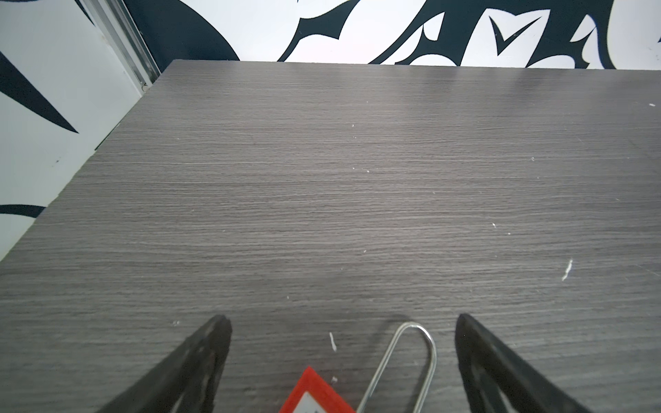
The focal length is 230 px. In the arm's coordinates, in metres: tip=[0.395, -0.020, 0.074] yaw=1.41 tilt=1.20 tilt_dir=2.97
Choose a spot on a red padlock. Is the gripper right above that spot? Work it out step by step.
Red padlock: pixel (314, 393)
Where the gripper would land: (334, 359)
Offset right in the picture ~ -0.011 m
Offset up in the picture ~ -0.016 m
Picture right, in the arm's axes = (cos(yaw), sin(yaw)) = (cos(1.41), sin(1.41)) = (0.160, 0.987)
Picture up, in the arm's axes = (-sin(yaw), cos(yaw)) = (-0.987, 0.160)
Move = offset right * picture right + offset up * picture up = -0.011 * (0.160, 0.987) + (-0.016) * (-0.987, 0.160) = (0.014, -0.013) m
New position = tip + move = (0.395, -0.020) + (0.014, -0.013) = (0.409, -0.033) m
Length of the move = sqrt(0.014**2 + (-0.013)**2) = 0.019 m
Lined up (within 0.02 m)? 0.019 < 0.02, so yes
